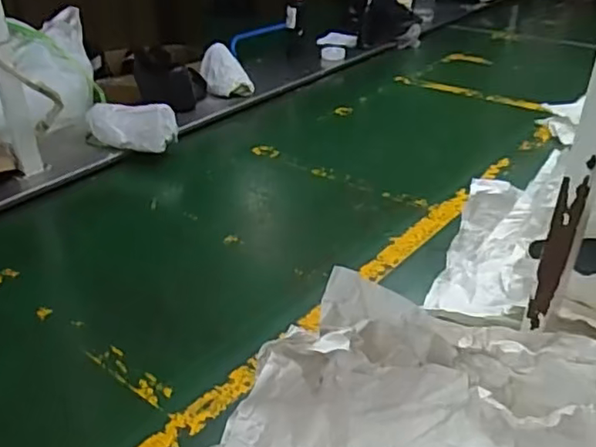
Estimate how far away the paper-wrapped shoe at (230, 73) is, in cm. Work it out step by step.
Edge pixels: (211, 44), (246, 96)
True size parallel to the image plane ≈ 16.1 cm
Size in pixels = √((246 − 211)² + (96 − 44)²) = 63 px
Focal length ≈ 600 px
Depth = focal length × true size / size in pixels = 600 × 16.1 / 63 = 153.3 cm
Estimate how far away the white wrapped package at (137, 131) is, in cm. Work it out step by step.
Edge pixels: (88, 128), (178, 128)
True size parallel to the image plane ≈ 18.5 cm
Size in pixels = 178 − 88 = 90 px
Depth = focal length × true size / size in pixels = 600 × 18.5 / 90 = 123.3 cm
